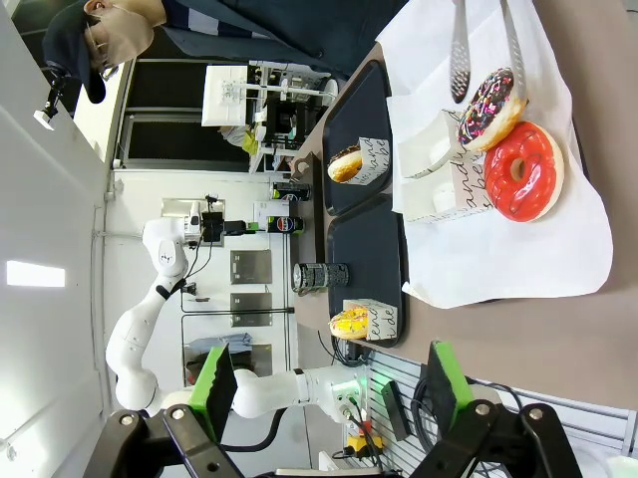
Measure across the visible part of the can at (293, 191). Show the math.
Physical span ≈ 11.5 cm
Edges: (270, 191), (310, 191)
Apparent span = 310 − 270 = 40 px
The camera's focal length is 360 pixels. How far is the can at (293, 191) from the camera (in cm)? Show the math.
Distance = focal length × physical span / apparent span = 360 × 11.5 / 40 = 103.5 cm
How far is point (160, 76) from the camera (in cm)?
352.4
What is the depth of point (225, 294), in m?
3.491
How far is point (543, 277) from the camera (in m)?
0.297
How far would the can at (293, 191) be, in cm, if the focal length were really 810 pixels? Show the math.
Distance = focal length × physical span / apparent span = 810 × 11.5 / 40 = 232.9 cm
